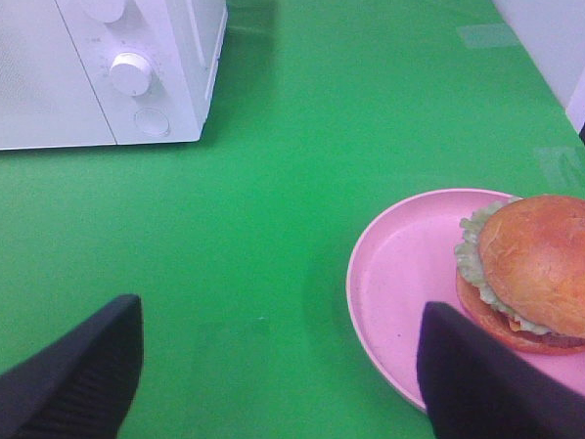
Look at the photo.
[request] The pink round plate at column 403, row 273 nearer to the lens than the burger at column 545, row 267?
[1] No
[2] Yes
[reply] [1]
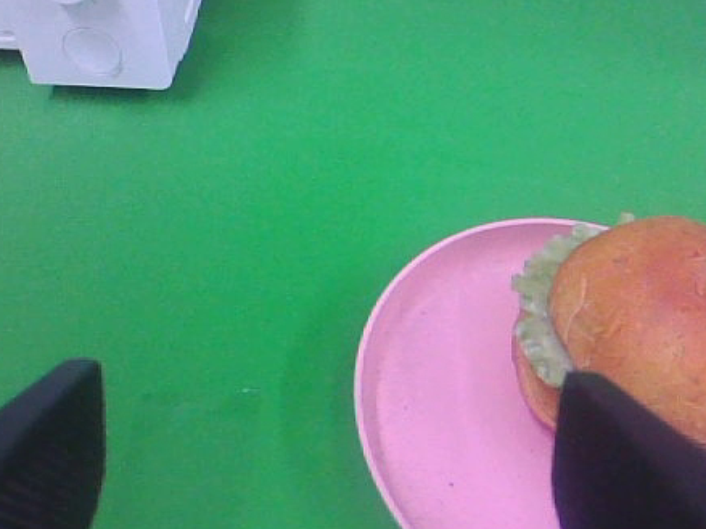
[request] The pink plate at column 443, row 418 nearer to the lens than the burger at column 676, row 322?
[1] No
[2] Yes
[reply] [1]
